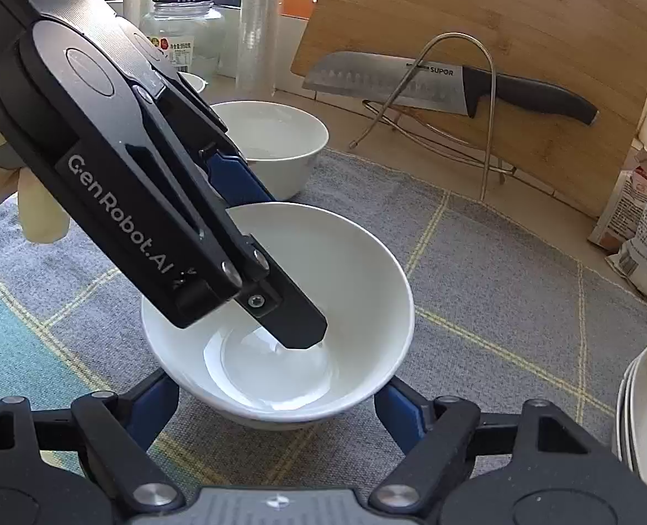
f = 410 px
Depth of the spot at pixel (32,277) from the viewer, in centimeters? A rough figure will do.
21 centimeters from the camera.
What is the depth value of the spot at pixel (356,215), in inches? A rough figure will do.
Its depth is about 13 inches.
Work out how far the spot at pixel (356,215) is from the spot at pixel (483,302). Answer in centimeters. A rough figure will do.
Just about 12 centimeters.
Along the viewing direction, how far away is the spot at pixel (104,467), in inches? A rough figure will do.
It's 2 inches away.
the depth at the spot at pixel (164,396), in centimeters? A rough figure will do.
It's roughly 11 centimeters from the lens.
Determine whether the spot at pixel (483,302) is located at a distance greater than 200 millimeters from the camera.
yes
